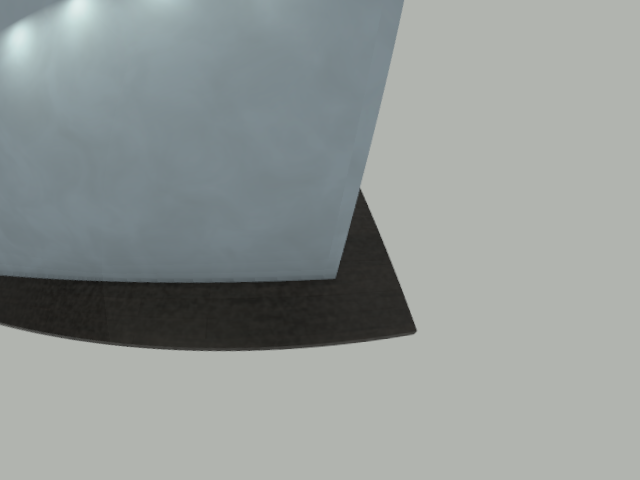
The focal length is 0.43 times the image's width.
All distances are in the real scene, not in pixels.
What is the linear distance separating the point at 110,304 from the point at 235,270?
93.8 cm

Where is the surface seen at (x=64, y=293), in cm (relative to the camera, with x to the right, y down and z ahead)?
(-189.6, 39.7, 142.0)

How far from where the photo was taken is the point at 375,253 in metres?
2.124

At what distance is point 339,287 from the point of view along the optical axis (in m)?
1.857

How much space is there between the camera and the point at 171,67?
801mm

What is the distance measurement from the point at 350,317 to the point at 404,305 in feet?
1.323

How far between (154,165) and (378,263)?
162.4 centimetres

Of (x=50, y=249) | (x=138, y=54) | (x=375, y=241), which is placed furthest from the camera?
(x=375, y=241)

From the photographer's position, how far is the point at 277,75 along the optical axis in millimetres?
916

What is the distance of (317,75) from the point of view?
93.9 centimetres

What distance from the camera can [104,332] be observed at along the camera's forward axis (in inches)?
52.21

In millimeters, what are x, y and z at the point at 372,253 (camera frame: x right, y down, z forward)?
(405, 104, 2120)

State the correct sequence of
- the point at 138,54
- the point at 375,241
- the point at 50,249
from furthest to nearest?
the point at 375,241, the point at 50,249, the point at 138,54

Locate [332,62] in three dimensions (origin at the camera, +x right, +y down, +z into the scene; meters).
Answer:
(0.047, -0.673, 0.907)

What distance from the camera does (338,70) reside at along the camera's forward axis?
3.062 ft

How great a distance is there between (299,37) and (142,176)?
0.924 m

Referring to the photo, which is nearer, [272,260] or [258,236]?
[258,236]

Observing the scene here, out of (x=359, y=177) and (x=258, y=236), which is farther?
(x=258, y=236)

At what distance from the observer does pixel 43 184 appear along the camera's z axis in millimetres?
959

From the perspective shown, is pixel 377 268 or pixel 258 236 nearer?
pixel 258 236

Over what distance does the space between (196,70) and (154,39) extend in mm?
219

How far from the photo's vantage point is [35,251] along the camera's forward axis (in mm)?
1247

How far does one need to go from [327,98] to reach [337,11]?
0.360 meters
